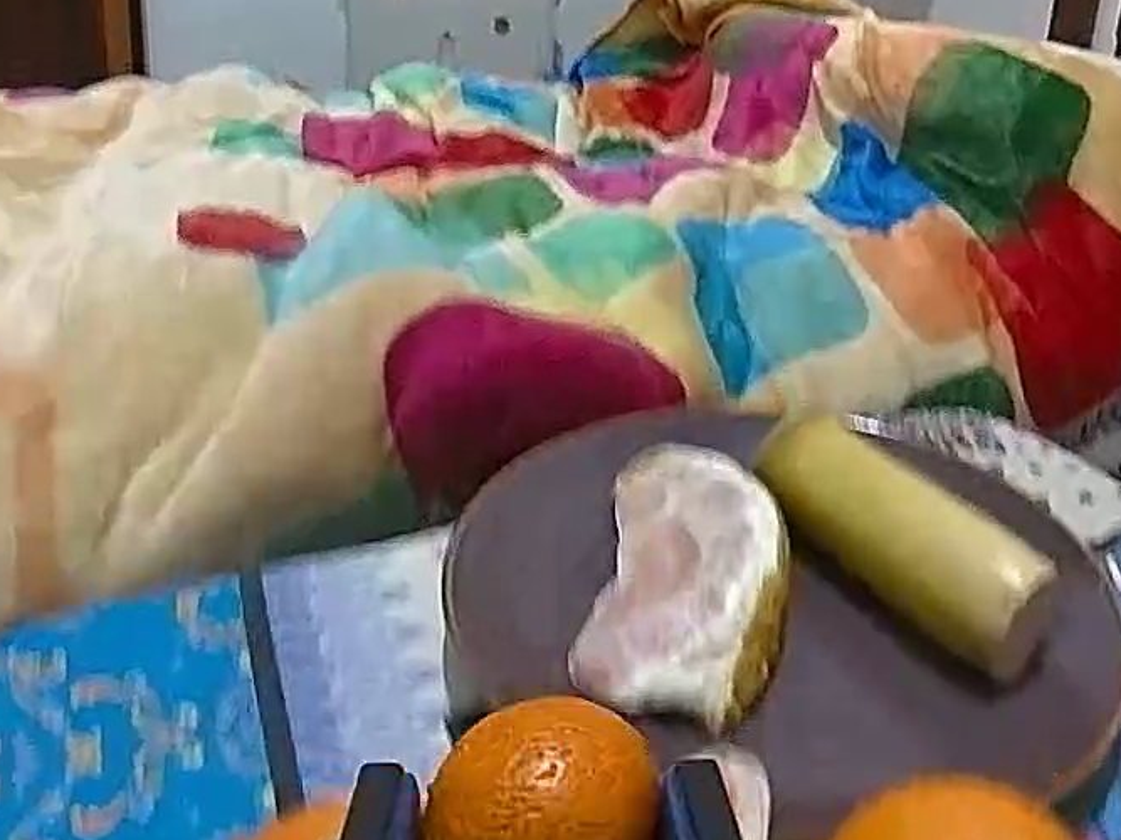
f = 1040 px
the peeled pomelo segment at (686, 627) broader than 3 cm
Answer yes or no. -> Yes.
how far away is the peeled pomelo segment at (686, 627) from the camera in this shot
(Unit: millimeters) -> ~263 mm.
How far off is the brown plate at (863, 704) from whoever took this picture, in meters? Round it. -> ~0.26 m.
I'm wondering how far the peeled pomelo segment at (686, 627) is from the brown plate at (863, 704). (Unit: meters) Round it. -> ~0.05 m.
